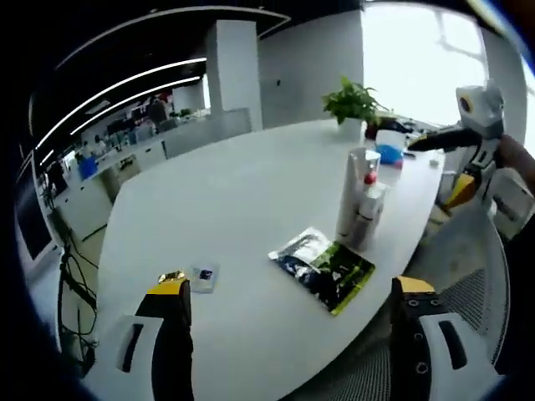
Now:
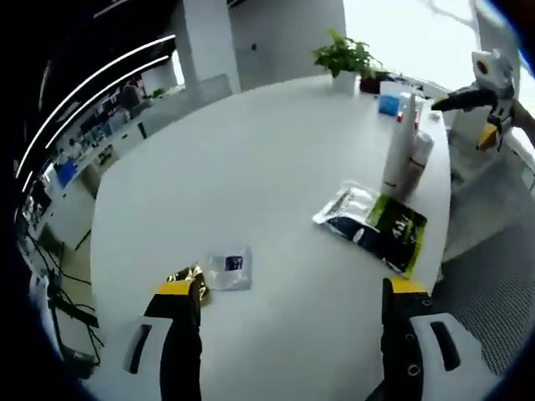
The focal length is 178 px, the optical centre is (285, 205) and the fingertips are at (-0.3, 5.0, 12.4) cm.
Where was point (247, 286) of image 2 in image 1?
[210, 292]
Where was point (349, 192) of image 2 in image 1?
[307, 237]
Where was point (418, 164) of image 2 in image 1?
[365, 218]
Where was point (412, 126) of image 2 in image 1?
[356, 182]
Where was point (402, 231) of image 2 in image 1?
[343, 275]
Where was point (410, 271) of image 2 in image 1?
[340, 309]
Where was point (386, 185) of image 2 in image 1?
[338, 234]
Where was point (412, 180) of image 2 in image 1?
[363, 232]
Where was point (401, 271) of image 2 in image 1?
[330, 308]
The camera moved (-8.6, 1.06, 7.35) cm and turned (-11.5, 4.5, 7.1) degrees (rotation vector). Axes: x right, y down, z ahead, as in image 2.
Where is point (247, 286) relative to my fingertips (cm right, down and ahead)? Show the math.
In image 1: (210, 292)
Lens distortion: too large to triangulate
Estimated depth ≈ 19.3 cm
Right of the camera ≈ -4.5 cm
Down from the camera ≈ 9.8 cm
Offset = (right, down, depth) − fingertips = (-4.5, 9.8, 19.3) − (-0.3, 5.0, 12.4) = (-4.2, 4.8, 6.9) cm
If I closed now, would that point be between the fingertips? no
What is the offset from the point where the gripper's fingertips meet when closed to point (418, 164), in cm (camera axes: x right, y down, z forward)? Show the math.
In image 1: (365, 218)
Lens distortion: too large to triangulate
Estimated depth ≈ 19.7 cm
Right of the camera ≈ 19.1 cm
Down from the camera ≈ -5.8 cm
Offset = (right, down, depth) − fingertips = (19.1, -5.8, 19.7) − (-0.3, 5.0, 12.4) = (19.4, -10.8, 7.3) cm
If I closed now, would that point be between the fingertips? no
